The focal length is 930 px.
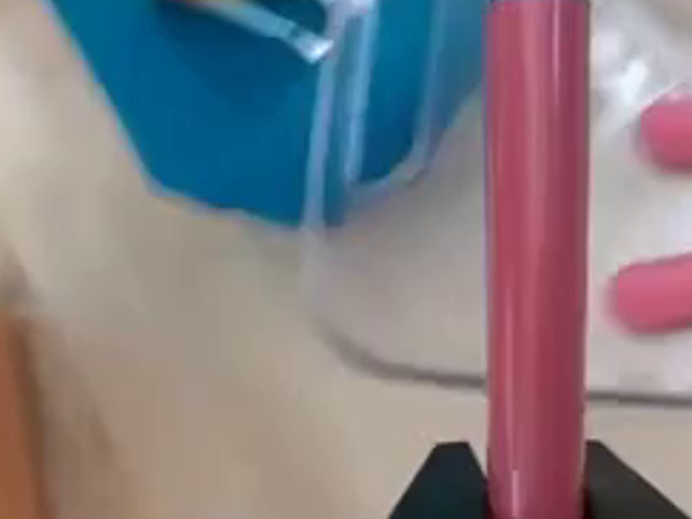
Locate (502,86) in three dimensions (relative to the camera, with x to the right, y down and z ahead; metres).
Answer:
(0.014, -0.015, 0.084)

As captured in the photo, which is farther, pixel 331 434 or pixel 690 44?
pixel 331 434

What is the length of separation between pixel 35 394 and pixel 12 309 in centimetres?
4.6

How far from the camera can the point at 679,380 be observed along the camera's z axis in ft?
0.818

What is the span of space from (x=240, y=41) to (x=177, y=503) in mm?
183

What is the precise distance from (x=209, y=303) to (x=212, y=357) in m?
0.022

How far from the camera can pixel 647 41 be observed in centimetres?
28.7

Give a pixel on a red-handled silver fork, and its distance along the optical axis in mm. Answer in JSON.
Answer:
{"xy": [533, 232], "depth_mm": 80}

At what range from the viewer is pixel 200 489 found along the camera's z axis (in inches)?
13.06

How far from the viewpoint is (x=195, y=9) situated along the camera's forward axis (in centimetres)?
40.5

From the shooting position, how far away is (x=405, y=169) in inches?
12.48

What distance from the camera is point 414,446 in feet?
0.948

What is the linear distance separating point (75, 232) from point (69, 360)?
5.7 cm

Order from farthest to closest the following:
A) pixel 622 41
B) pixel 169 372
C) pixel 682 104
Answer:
1. pixel 169 372
2. pixel 622 41
3. pixel 682 104

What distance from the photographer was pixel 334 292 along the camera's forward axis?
12.78 inches

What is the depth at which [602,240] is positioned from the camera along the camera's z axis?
275 millimetres

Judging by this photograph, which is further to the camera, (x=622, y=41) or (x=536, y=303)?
(x=622, y=41)

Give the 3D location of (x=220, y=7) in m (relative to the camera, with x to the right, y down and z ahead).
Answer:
(-0.050, -0.101, 0.393)
